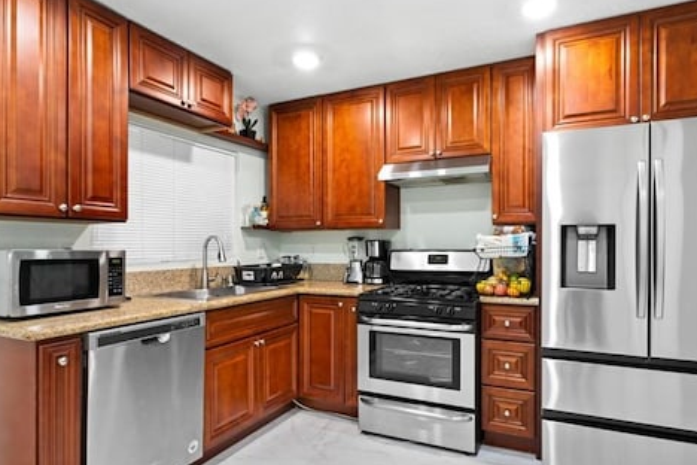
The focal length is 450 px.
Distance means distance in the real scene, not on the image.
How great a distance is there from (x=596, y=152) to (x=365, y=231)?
6.65ft

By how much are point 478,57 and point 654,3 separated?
3.33 ft

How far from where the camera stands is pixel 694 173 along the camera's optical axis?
2088 millimetres

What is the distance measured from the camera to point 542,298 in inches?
95.4

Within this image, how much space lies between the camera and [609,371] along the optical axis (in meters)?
2.24

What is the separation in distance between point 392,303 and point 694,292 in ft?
5.35

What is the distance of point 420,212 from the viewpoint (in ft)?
12.1

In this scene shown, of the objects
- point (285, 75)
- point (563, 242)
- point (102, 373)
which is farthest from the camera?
point (285, 75)

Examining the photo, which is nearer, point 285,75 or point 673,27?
point 673,27

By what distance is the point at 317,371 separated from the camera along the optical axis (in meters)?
3.36

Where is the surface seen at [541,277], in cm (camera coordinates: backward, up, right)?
(-246, -25, 107)

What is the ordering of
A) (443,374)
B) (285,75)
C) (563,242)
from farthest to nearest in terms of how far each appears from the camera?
(285,75) → (443,374) → (563,242)

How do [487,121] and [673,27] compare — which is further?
[487,121]

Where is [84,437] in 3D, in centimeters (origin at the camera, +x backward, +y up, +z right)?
(-194, -87, -112)

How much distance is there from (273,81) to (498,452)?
3032 millimetres

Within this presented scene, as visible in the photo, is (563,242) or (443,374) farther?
(443,374)

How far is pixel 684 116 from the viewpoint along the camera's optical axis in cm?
226

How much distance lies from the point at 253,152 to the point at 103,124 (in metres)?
1.70

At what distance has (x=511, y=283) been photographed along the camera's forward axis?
9.32ft

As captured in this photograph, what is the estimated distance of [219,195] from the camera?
3.73 meters

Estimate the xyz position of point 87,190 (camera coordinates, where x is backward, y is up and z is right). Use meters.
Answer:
(-2.34, 0.22, -1.33)

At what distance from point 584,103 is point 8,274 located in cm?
293

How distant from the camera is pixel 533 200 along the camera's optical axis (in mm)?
2919
